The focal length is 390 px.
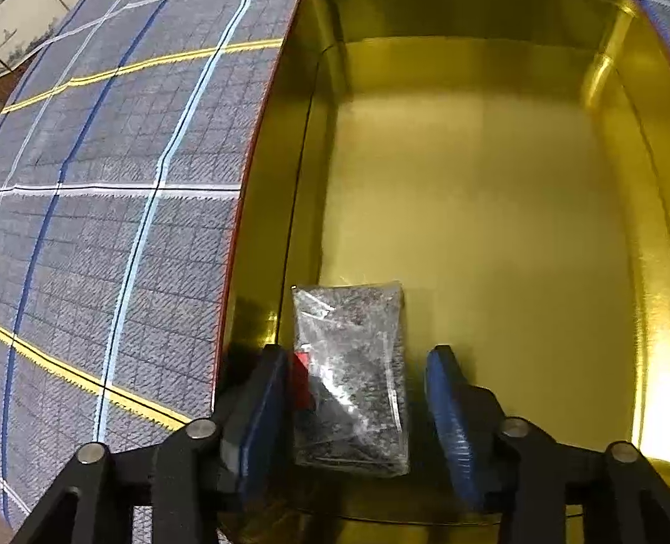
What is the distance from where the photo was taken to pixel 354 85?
0.602 feet

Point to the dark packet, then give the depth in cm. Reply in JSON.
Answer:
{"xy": [352, 382], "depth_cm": 11.4}

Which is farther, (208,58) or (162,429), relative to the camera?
(208,58)

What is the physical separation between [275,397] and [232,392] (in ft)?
0.042

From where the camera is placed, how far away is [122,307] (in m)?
0.175

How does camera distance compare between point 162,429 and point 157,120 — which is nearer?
point 162,429

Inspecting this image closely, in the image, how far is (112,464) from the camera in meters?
0.068

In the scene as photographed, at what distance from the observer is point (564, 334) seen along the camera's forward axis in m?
0.129

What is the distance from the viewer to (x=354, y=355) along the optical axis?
117 mm

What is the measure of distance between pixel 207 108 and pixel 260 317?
143 mm

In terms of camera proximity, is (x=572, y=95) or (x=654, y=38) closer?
(x=654, y=38)

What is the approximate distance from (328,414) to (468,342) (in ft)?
0.198

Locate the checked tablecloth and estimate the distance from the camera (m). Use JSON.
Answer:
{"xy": [109, 207], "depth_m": 0.198}

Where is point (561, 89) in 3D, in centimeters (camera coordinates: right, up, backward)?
(11.7, 9.4, -15.8)

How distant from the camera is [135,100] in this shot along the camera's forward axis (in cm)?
22.3

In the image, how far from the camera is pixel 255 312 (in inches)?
4.82

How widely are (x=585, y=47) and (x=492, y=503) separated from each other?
22.7 cm

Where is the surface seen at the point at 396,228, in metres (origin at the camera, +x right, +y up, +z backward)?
(0.025, 0.018, -0.156)

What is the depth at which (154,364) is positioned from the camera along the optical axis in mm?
162
